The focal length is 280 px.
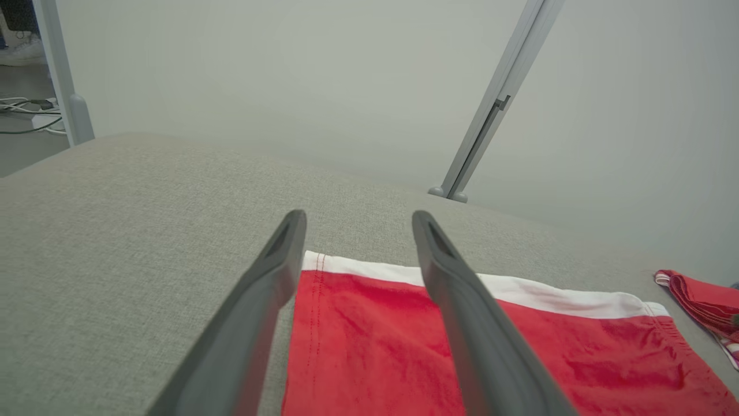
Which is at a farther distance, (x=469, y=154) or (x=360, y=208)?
(x=469, y=154)

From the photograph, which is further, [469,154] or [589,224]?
[589,224]

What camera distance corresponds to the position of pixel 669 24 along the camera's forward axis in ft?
1.730

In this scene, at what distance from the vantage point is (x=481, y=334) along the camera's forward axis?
6.2 centimetres

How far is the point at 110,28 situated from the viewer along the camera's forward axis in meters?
0.611

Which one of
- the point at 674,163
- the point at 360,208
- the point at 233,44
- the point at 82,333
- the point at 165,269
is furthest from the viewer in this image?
the point at 674,163

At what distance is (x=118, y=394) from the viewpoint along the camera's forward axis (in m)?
0.153

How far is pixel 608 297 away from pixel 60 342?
1.342 feet

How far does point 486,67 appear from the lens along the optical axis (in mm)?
599

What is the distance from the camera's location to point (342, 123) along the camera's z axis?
0.685 metres

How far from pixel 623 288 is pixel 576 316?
7.62 inches

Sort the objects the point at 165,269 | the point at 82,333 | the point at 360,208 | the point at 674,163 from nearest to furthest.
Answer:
the point at 82,333
the point at 165,269
the point at 360,208
the point at 674,163

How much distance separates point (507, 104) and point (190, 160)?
0.636 m

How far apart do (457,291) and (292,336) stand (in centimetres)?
16.3

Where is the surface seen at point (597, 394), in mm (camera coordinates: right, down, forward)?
(166, 141, 195)

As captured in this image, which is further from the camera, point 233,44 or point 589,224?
point 589,224

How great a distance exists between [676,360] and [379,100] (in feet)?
1.997

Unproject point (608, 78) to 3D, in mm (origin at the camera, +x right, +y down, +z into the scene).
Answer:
(519, -263, 591)

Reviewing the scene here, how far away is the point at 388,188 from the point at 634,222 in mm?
789

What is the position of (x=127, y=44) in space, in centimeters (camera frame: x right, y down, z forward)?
(-56.1, -36.0, 62.9)

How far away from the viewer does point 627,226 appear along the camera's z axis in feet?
2.545

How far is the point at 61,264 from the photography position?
0.678ft

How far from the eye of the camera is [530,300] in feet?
0.815
